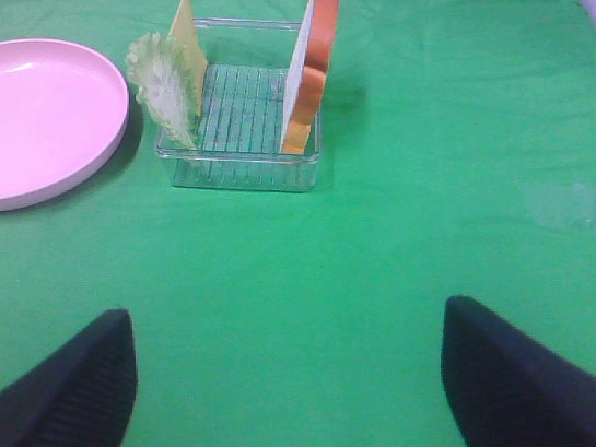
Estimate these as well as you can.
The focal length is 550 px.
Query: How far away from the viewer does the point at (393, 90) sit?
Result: Close to 0.556 meters.
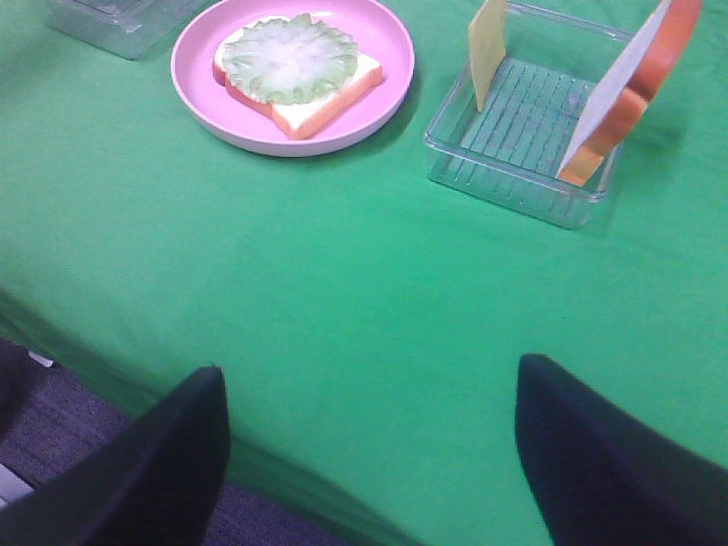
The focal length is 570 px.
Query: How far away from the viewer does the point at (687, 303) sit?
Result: Close to 0.393 meters.
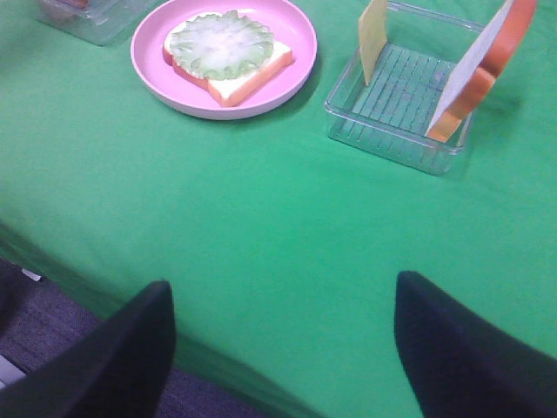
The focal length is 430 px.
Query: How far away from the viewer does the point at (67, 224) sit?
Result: Close to 0.396 meters.
